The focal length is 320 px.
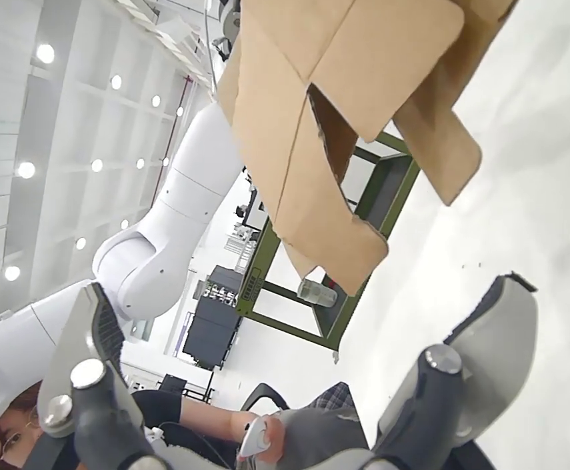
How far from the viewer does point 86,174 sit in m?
4.855

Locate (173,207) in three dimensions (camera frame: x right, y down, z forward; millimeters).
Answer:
(-153, -36, 427)

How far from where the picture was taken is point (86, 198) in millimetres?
4998

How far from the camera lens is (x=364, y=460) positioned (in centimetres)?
5.9

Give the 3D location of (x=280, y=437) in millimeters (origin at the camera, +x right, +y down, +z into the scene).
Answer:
(-13, 390, 576)

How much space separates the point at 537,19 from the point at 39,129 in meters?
5.043

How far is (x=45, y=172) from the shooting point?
4169mm

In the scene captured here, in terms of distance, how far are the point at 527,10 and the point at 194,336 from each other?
15.009 feet

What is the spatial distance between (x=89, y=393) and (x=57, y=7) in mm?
5275

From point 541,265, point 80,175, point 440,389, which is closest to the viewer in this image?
point 440,389

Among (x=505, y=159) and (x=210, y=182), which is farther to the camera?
(x=210, y=182)

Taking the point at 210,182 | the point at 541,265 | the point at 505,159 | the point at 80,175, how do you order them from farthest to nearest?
the point at 80,175, the point at 210,182, the point at 505,159, the point at 541,265

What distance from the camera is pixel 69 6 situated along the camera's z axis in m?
3.815

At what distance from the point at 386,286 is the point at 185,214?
1.025ft

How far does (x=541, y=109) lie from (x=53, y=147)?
5.208 m

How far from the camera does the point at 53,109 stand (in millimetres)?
3995

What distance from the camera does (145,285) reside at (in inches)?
16.49

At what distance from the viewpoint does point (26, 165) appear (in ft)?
12.719

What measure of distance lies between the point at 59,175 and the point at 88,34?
74.81 inches

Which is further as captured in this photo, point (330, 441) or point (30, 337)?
point (330, 441)

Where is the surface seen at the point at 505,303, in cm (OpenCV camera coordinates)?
(5.5, 1.7, 7.9)

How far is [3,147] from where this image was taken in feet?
11.612

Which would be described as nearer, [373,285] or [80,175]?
[373,285]
